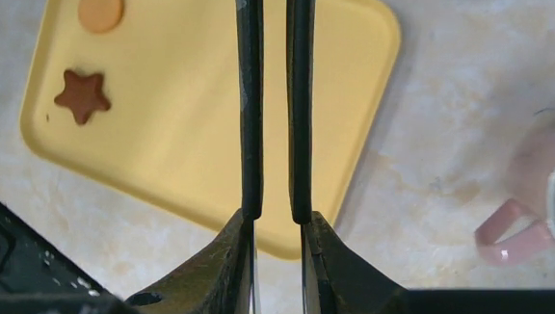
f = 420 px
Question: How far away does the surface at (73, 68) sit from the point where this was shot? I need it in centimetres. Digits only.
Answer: 38.9

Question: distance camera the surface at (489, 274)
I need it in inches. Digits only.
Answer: 12.9

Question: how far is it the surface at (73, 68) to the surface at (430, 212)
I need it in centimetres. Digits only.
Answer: 34.1

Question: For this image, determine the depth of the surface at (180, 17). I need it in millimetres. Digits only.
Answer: 363

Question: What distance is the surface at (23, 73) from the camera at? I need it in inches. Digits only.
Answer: 16.4

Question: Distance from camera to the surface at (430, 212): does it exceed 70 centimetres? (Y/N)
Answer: N

